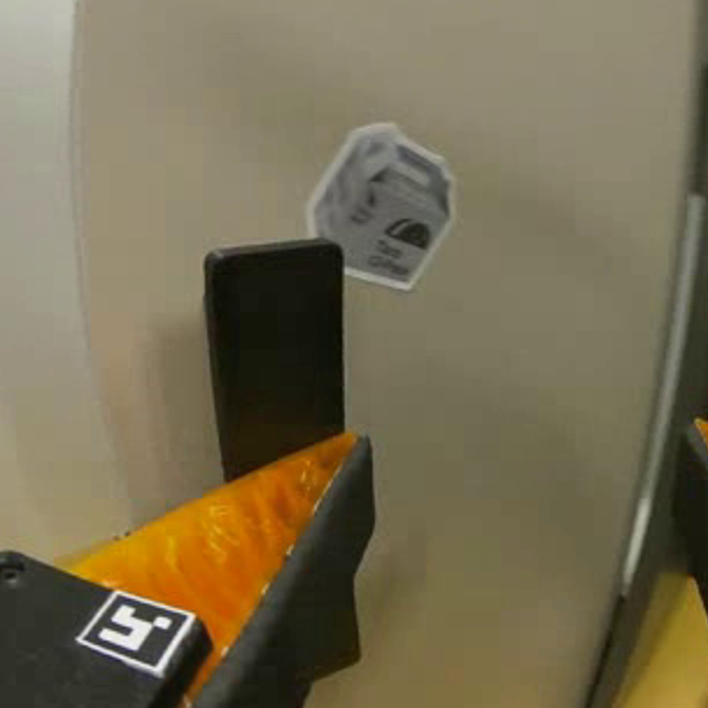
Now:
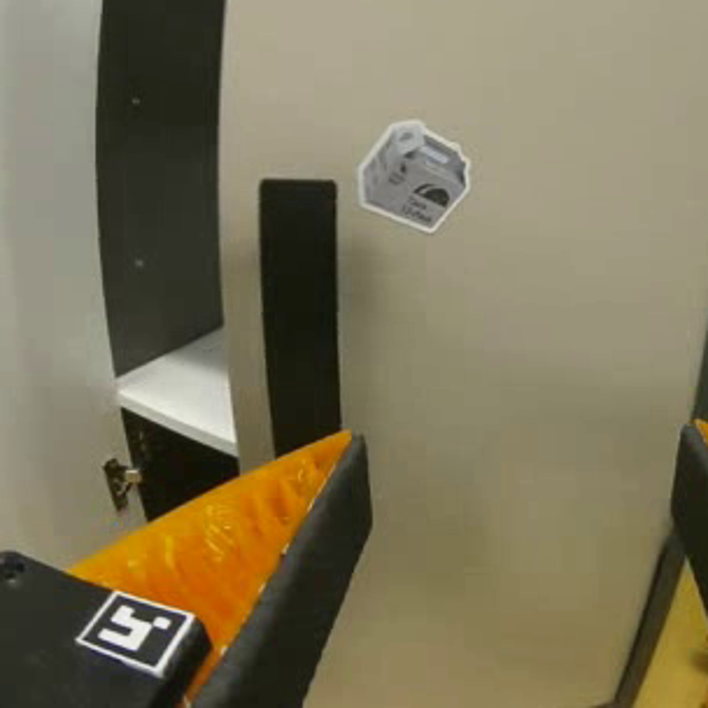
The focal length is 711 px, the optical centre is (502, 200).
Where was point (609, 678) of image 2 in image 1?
out of view
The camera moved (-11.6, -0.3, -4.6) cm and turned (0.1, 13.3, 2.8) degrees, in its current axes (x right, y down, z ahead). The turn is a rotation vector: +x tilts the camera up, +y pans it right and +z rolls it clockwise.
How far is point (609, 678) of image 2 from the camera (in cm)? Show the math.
In image 1: out of view, so can't triangulate
Estimated depth ≈ 43.0 cm
